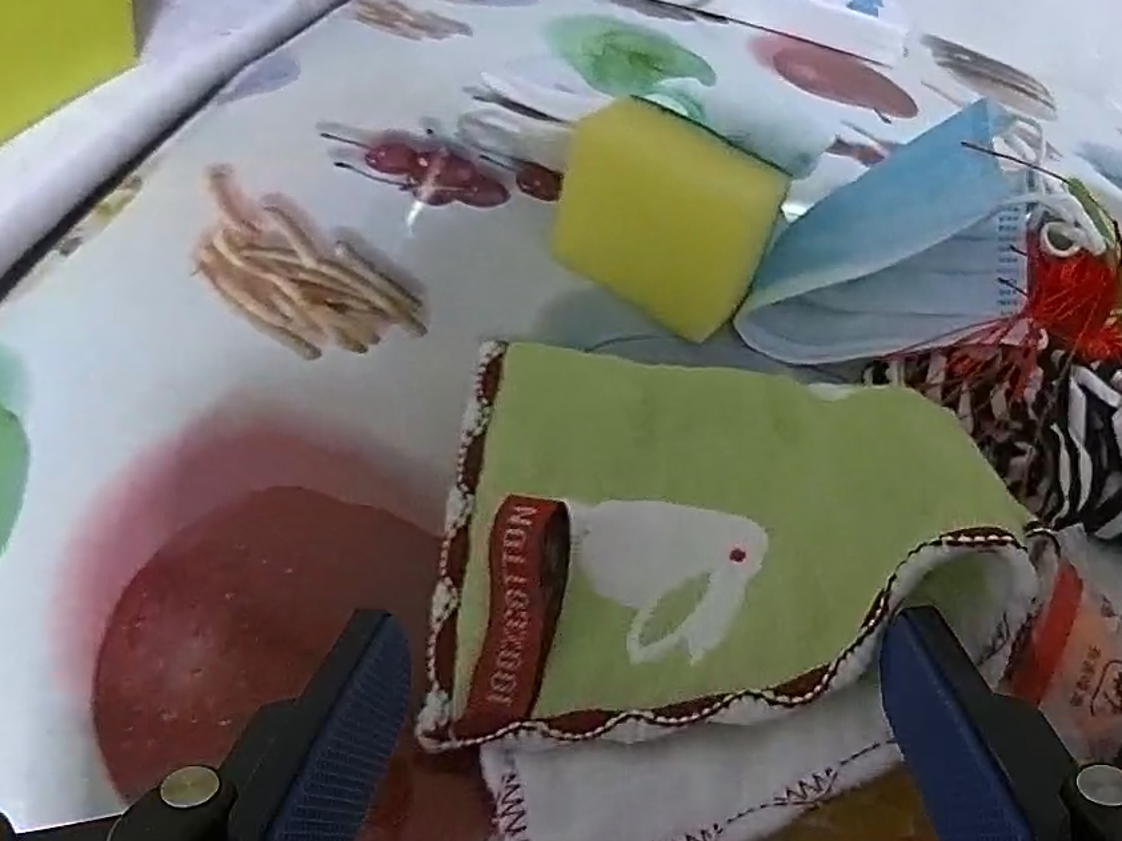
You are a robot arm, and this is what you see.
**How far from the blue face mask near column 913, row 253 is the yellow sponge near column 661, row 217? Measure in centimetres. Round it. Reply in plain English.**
The distance of the yellow sponge near column 661, row 217 from the blue face mask near column 913, row 253 is about 7 centimetres.

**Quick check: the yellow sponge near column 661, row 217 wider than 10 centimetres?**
nope

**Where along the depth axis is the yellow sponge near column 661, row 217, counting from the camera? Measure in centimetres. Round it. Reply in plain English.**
The range from the camera to the yellow sponge near column 661, row 217 is 22 centimetres.

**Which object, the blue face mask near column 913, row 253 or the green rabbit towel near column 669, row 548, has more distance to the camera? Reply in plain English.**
Between the blue face mask near column 913, row 253 and the green rabbit towel near column 669, row 548, the object deeper in the scene is the blue face mask.

